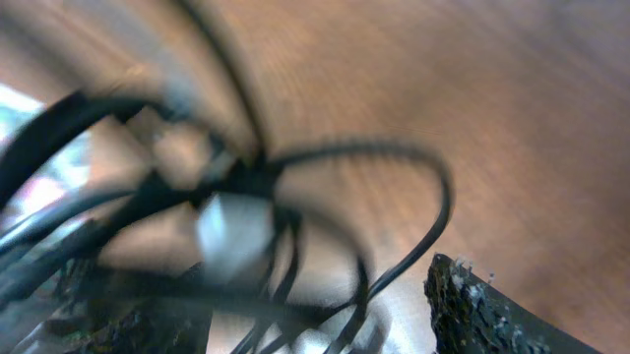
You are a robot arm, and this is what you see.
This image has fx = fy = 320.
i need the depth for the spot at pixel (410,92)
31.8 centimetres

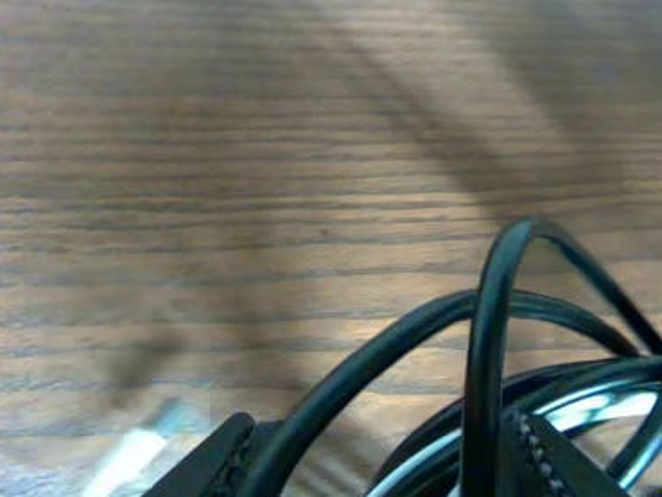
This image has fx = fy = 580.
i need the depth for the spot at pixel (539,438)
8.1 centimetres

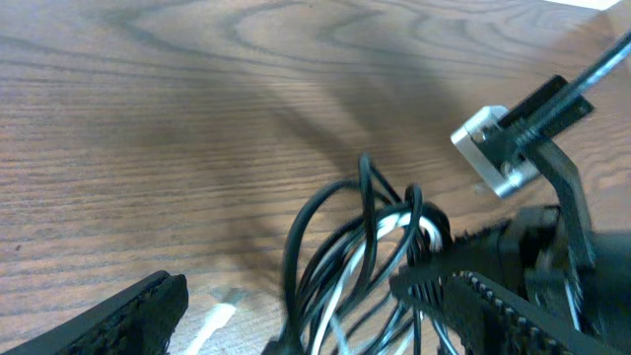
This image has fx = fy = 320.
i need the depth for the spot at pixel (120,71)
26.1 centimetres

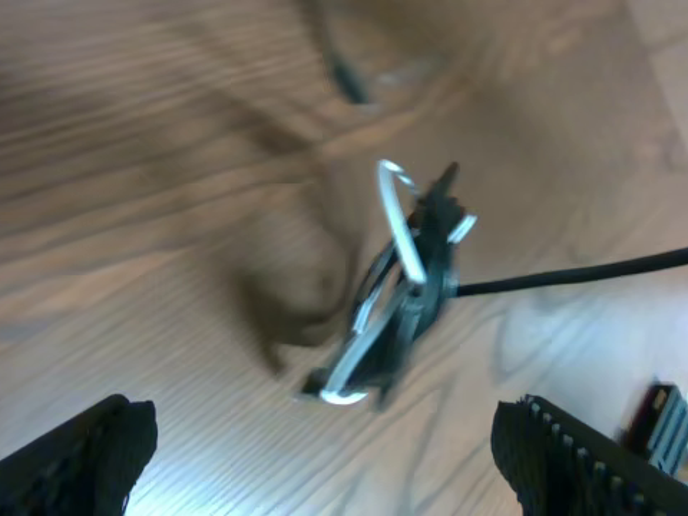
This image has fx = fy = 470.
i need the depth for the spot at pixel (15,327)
20.9 centimetres

